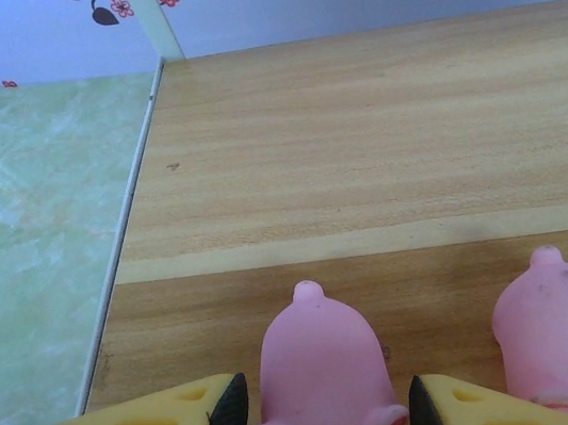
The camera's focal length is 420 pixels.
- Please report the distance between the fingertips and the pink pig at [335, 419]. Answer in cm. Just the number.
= 1.7
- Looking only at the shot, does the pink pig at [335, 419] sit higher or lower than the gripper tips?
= lower
